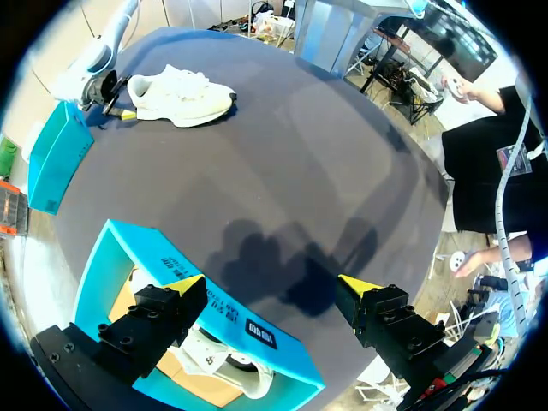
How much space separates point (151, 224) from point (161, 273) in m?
0.168

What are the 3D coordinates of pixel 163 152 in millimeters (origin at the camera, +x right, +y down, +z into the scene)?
(-240, -126, 335)

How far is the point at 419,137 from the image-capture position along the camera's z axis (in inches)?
57.46

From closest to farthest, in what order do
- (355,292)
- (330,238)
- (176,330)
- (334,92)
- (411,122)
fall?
1. (176,330)
2. (355,292)
3. (330,238)
4. (334,92)
5. (411,122)

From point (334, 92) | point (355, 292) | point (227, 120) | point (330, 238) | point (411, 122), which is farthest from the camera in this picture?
point (411, 122)

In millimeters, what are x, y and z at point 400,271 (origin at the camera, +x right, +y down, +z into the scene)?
(307, 148, 338)

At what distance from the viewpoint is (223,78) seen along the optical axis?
1.283 feet

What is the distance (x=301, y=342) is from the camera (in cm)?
28.6

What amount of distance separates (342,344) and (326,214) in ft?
0.963

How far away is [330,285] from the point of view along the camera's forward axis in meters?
0.318

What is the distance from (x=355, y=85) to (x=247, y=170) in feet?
6.388

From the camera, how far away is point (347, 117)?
0.401 meters

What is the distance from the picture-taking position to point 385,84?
156.4 centimetres

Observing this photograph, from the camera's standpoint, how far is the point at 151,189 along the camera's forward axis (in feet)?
1.040

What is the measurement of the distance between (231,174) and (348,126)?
31.0cm

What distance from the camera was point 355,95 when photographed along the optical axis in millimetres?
427

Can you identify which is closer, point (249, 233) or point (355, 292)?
point (355, 292)

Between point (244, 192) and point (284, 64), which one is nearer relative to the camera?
point (244, 192)

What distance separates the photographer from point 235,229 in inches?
12.65

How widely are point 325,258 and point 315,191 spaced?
0.132 meters

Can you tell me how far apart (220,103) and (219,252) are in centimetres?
29.8

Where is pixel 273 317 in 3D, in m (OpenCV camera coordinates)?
(0.002, 0.200, 0.295)

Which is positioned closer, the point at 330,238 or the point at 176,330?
the point at 176,330
